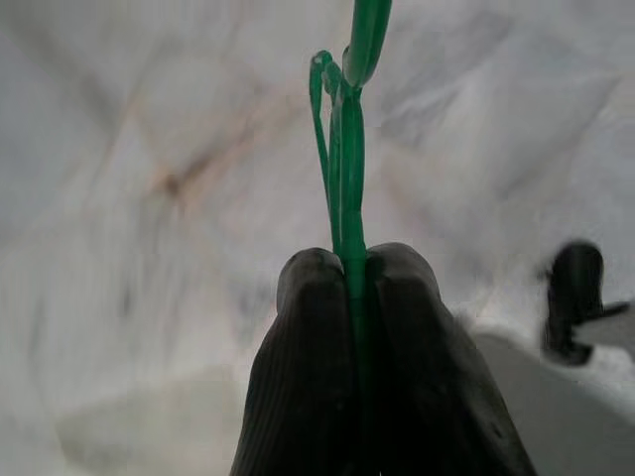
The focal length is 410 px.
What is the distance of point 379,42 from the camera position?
84 millimetres

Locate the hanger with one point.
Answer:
(342, 149)

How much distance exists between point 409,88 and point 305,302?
630mm

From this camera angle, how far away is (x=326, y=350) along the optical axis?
6.0 cm

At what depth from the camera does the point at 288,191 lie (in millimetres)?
646

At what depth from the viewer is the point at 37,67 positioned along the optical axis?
0.78 meters

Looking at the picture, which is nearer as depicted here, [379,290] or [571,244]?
[379,290]

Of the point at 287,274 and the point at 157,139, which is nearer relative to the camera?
the point at 287,274

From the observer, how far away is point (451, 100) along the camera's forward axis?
2.058 feet

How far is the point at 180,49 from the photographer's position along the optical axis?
658 millimetres

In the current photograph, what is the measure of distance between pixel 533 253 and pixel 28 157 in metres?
0.89

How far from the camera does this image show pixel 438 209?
633 mm

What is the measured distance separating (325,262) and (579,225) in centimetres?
67.2

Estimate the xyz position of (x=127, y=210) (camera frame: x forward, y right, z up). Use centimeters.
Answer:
(67.0, -32.2, 4.8)

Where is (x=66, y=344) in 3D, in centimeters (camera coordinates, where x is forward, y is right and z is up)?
(68.5, -43.3, -17.9)

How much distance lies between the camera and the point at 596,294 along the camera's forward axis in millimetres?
612

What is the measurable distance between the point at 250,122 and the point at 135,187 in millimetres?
221
